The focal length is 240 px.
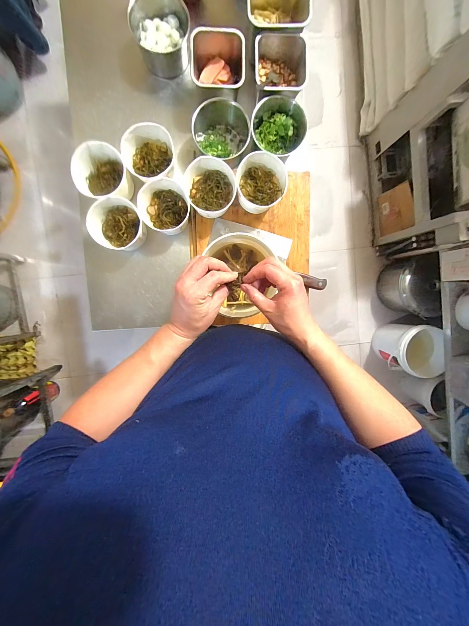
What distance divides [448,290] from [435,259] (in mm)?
167

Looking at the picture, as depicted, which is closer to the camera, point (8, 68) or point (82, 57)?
point (82, 57)

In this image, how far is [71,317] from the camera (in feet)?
4.681

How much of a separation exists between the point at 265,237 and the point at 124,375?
463mm

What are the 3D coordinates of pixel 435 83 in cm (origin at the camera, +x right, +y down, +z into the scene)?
(81.0, -92.2, 95.7)

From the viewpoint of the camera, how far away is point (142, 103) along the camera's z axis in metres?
0.617

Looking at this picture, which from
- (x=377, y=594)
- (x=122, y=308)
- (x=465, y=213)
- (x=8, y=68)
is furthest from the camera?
(x=8, y=68)

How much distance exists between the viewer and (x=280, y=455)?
213 mm

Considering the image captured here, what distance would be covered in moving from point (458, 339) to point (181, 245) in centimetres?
136.5

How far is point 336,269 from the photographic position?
1511mm

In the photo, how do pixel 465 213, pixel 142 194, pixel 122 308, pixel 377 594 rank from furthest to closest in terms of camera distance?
pixel 465 213 > pixel 122 308 > pixel 142 194 > pixel 377 594

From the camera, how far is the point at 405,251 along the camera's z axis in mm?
1330

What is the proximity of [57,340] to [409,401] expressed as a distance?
7.248 feet

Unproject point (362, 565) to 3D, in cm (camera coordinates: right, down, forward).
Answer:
(8.1, 16.1, 15.2)

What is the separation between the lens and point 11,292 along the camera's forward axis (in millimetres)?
1327

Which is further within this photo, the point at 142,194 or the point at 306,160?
the point at 306,160

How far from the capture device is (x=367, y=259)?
59.22 inches

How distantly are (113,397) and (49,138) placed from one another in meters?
1.778

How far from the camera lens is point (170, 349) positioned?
0.392m

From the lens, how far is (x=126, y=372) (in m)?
0.374

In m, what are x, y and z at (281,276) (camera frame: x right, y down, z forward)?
(0.071, -0.056, 0.357)

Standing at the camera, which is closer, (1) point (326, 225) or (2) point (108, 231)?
(2) point (108, 231)

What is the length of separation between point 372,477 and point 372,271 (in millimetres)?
1573
